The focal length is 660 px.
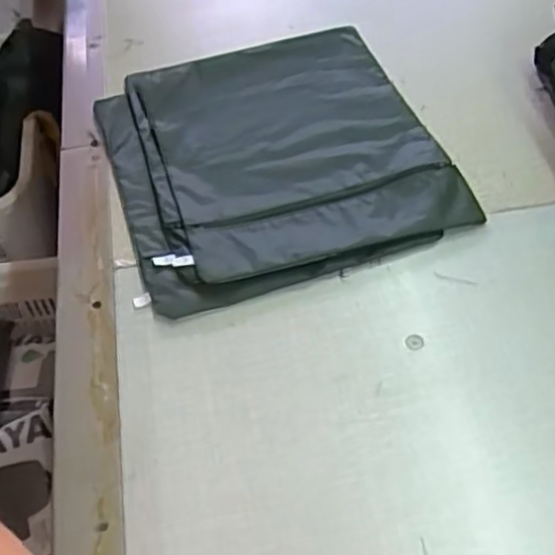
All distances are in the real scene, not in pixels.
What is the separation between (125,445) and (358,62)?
498 mm

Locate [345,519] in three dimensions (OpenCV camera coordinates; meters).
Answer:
(0.045, 0.161, 0.450)

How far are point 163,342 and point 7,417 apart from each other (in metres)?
0.637

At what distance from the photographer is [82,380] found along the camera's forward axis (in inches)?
20.18

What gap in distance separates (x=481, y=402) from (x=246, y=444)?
0.181 meters

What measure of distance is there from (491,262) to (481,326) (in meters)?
0.068

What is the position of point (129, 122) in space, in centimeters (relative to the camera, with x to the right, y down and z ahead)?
(-15.9, -16.7, 69.6)

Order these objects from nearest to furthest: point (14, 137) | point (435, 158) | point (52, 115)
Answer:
1. point (435, 158)
2. point (52, 115)
3. point (14, 137)

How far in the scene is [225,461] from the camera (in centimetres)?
47.7

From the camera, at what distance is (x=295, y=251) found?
22.69 inches

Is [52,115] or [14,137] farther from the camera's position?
[14,137]

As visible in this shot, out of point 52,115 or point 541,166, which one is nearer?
point 541,166

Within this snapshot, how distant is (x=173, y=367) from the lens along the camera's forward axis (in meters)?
0.519

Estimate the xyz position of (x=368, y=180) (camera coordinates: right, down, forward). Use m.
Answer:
(0.086, -0.093, 0.630)

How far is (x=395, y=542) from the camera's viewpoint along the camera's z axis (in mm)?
440

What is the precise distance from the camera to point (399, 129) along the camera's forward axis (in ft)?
2.235

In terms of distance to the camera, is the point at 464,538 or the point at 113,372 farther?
the point at 113,372

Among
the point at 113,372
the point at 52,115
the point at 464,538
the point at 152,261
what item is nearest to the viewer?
the point at 464,538

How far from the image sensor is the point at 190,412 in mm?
497

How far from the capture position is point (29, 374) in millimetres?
1106

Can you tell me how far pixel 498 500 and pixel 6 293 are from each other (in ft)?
2.956

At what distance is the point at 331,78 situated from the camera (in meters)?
0.739

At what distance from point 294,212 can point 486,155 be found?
21.6 centimetres
